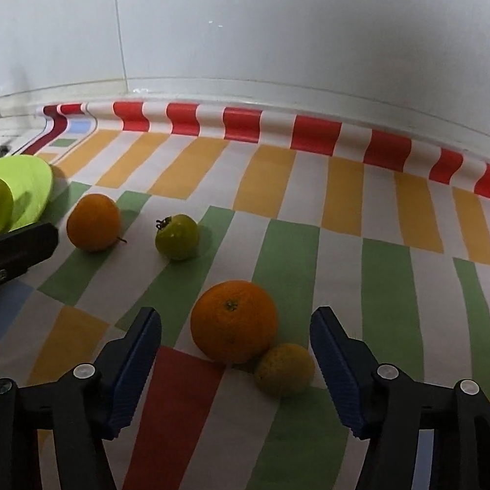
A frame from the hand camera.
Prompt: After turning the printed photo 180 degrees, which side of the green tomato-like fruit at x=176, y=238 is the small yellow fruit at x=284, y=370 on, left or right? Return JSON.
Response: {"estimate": "left"}

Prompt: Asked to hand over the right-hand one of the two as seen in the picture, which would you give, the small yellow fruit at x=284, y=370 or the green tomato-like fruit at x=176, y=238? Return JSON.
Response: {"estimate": "the small yellow fruit"}

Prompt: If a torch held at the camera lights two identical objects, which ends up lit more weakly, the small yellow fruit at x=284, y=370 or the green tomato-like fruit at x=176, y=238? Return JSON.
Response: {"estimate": "the green tomato-like fruit"}

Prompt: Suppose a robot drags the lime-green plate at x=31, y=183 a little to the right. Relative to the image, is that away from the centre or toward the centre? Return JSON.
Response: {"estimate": "toward the centre"}

